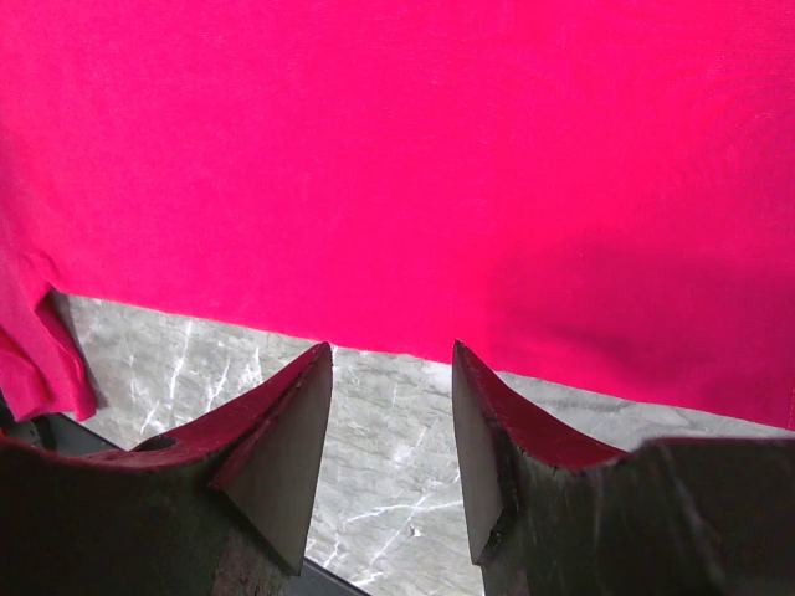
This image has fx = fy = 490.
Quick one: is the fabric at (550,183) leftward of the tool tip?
no
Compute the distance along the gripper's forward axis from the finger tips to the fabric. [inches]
1.6 in
